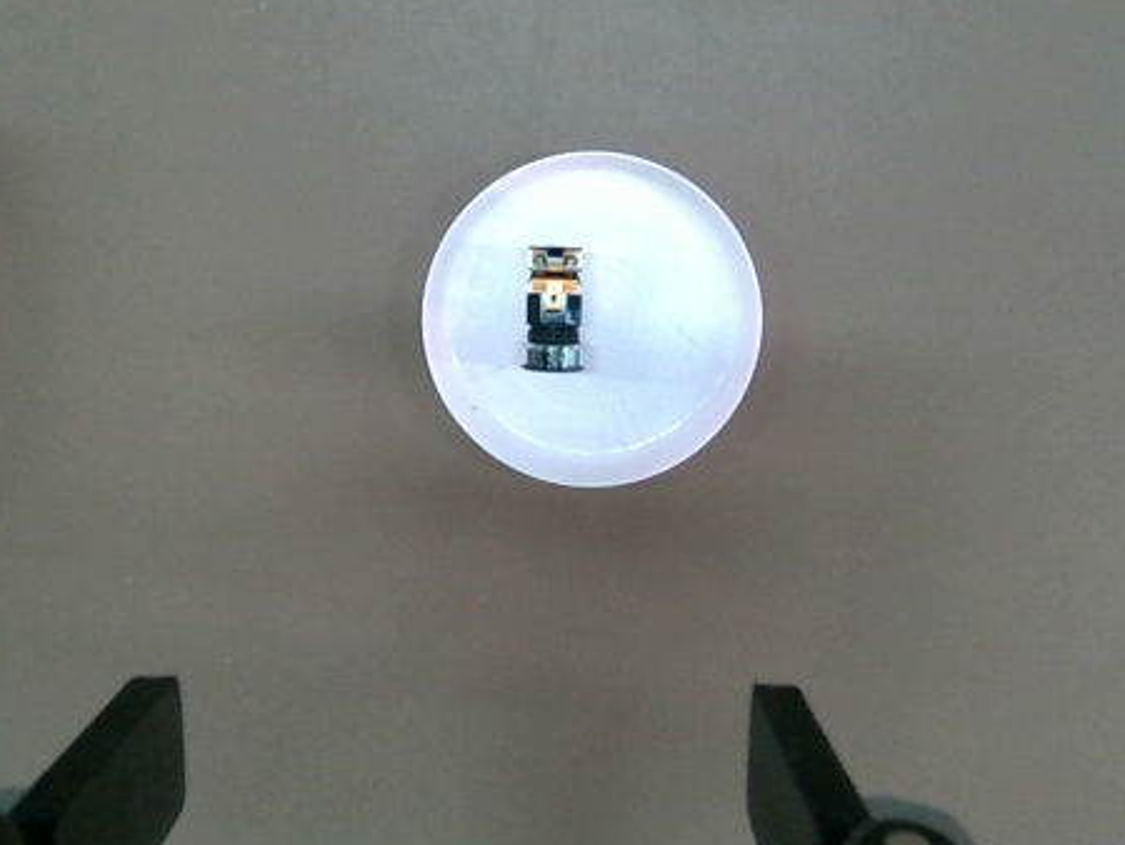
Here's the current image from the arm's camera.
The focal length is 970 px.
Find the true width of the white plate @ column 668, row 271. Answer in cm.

Somewhere near 18.6cm.

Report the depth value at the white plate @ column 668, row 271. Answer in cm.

The camera is 53.3cm from the white plate @ column 668, row 271.

